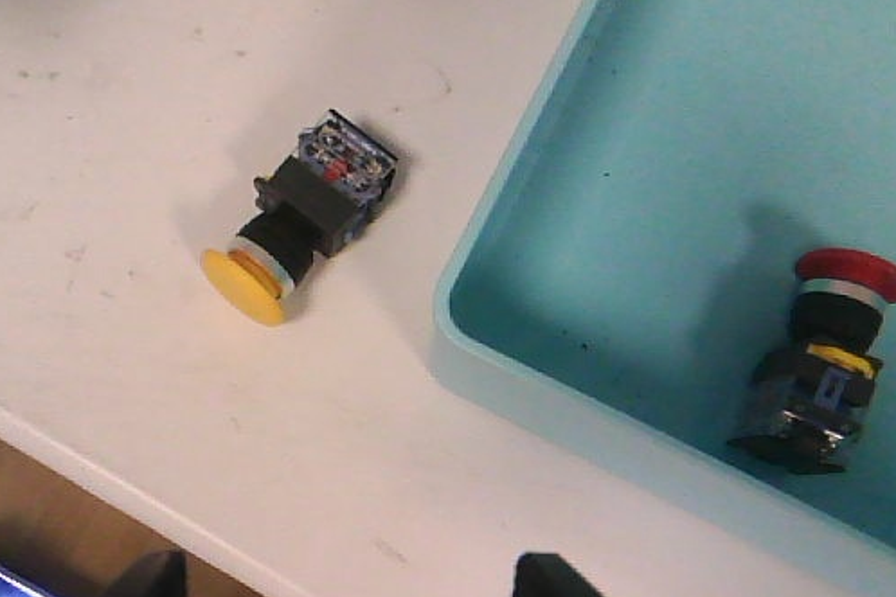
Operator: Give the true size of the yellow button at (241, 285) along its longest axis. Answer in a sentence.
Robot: I'd say 3.6 centimeters.
